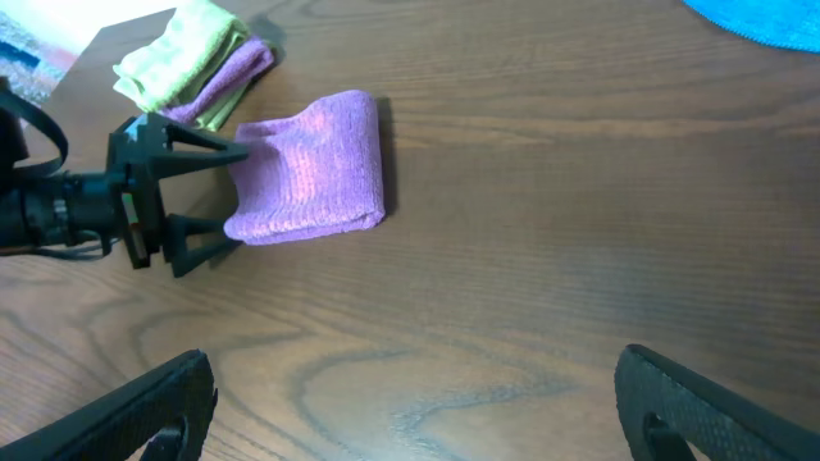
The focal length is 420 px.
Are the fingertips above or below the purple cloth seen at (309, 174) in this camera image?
below
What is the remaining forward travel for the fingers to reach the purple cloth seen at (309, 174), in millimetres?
277 mm
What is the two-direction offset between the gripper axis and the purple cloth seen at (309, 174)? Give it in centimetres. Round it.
9 cm to the left, then 4 cm down
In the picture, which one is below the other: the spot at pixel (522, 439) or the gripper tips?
the spot at pixel (522, 439)
